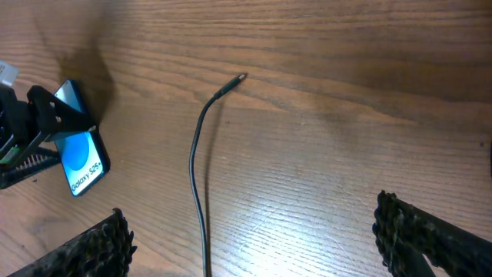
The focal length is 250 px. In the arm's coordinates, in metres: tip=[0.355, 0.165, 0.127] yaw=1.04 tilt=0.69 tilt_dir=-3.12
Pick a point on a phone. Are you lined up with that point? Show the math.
Phone: at (84, 158)
Going straight down, the gripper lands at: (305, 198)
Gap right in the picture: about -0.283 m
Gap up in the picture: about 0.039 m
Picture right, in the arm's axes = (cos(yaw), sin(yaw)) = (cos(1.04), sin(1.04)) = (0.506, 0.862)
Picture up, in the arm's axes = (-sin(yaw), cos(yaw)) = (-0.862, 0.506)
Move = gap right * picture right + gap up * picture up = -0.283 * (0.506, 0.862) + 0.039 * (-0.862, 0.506) = (-0.177, -0.224) m
Goal = tip + move = (0.355, 0.165) + (-0.177, -0.224) = (0.178, -0.059) m
Distance to move = sqrt((-0.177)^2 + (-0.224)^2) = 0.285 m
Lined up (within 0.02 m)? 0.285 >= 0.02, so no
